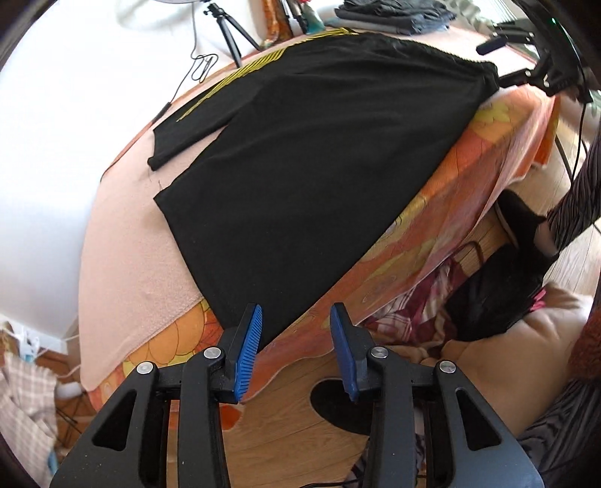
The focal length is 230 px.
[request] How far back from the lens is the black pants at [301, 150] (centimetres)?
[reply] ~17.6 centimetres.
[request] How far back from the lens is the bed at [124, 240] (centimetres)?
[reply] ~23.4 centimetres.
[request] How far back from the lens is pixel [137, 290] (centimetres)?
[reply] ~18.6 centimetres.
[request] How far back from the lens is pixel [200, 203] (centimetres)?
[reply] ~19.0 centimetres.
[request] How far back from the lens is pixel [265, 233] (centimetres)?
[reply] ~15.4 centimetres.
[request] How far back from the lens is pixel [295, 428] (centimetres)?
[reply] ~38.1 centimetres.
